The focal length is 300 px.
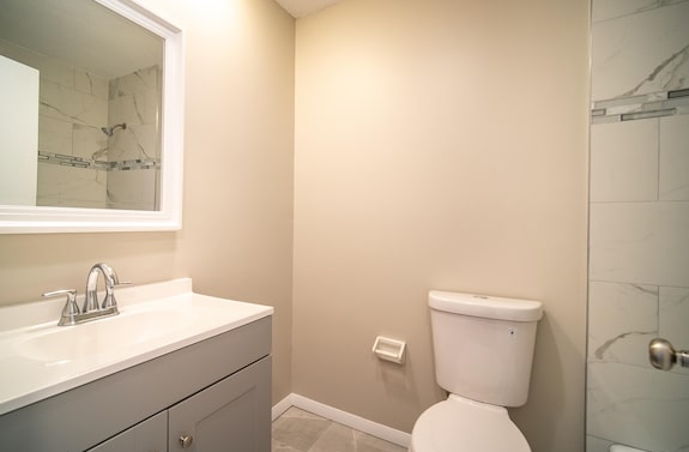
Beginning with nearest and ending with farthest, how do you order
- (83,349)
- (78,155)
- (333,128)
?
1. (83,349)
2. (78,155)
3. (333,128)

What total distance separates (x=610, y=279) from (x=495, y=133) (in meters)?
0.74

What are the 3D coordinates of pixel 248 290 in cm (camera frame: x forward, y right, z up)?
(157, -51, -34)

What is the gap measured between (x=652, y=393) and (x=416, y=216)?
1.10 meters

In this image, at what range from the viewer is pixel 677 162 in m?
1.09

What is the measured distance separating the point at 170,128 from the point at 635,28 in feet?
5.95

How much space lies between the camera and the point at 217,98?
4.59 feet

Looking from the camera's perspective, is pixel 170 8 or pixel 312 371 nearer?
pixel 170 8

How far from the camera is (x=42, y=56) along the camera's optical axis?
0.93 metres

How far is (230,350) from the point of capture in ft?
2.97

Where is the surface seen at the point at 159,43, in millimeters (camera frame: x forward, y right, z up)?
(1197, -744, 731)

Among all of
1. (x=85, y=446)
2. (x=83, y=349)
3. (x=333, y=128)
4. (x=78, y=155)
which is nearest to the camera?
(x=85, y=446)

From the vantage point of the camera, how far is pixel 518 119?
4.45 feet

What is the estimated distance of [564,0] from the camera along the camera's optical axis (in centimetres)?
128

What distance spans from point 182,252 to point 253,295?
0.48 metres

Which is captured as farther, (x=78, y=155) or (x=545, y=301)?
(x=545, y=301)

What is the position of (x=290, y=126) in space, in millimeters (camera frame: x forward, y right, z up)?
(1869, -339, 617)

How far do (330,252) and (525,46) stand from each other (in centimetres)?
136

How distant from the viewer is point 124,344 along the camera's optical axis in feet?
2.87

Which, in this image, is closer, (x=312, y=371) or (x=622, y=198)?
(x=622, y=198)

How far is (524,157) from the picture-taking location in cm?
134

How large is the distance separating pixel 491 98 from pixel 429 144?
32 centimetres

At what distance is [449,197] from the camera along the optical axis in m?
1.48
